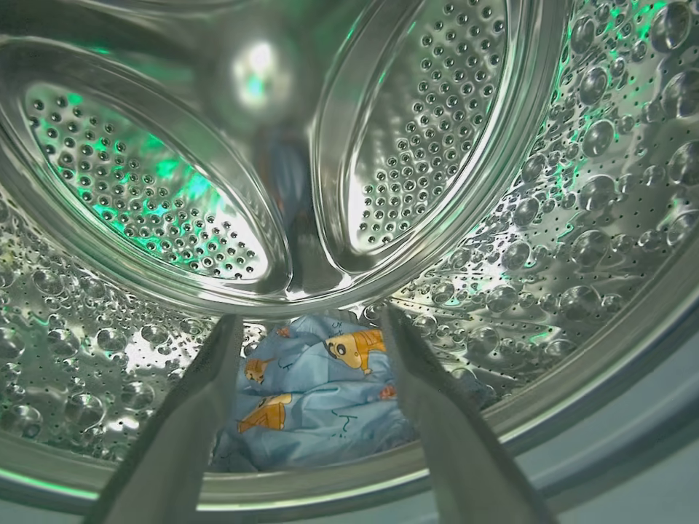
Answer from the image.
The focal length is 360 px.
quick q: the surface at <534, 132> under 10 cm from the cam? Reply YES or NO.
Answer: NO
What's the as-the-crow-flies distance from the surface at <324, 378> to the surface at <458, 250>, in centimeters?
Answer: 20.2 cm
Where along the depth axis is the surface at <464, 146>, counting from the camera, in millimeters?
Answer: 365 mm
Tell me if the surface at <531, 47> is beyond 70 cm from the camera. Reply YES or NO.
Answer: NO
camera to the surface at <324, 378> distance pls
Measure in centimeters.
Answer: 23.4 cm
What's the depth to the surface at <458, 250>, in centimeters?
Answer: 36.8 cm
